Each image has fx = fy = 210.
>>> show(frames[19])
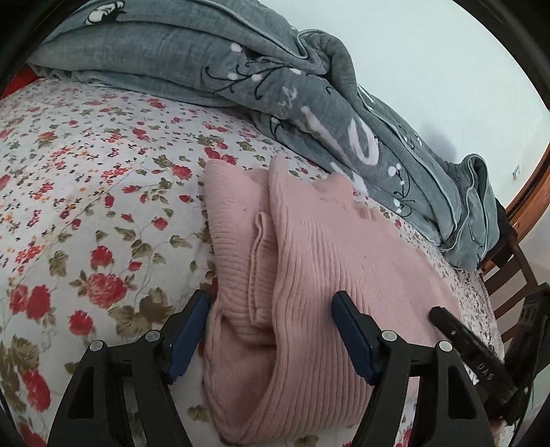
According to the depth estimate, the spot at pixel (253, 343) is 0.10 metres from the camera.
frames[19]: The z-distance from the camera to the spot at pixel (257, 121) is 0.33 metres.
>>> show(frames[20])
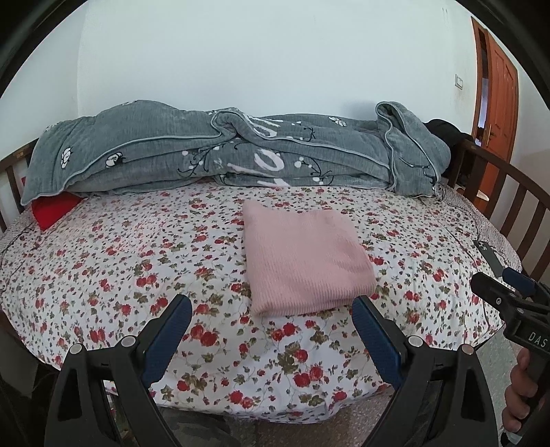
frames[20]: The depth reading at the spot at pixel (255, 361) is 0.25 metres.
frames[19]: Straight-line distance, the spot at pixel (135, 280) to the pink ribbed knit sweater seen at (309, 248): 0.10 metres.
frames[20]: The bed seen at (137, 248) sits 0.39 metres from the camera.
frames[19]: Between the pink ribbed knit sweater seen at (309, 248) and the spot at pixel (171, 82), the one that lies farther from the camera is the spot at pixel (171, 82).
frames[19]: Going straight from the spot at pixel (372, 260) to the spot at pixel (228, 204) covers 0.14 metres.
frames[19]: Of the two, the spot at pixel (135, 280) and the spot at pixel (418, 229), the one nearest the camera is the spot at pixel (135, 280).
